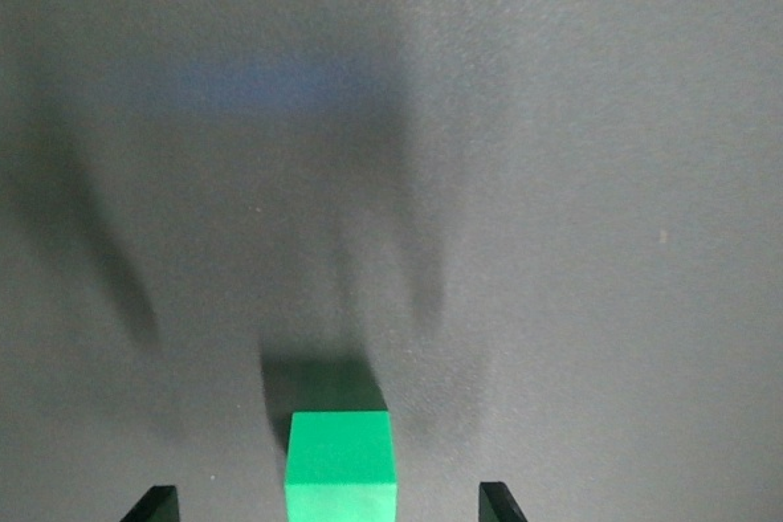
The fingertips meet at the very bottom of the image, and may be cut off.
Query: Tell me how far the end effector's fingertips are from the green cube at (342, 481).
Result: 0.6 inches.
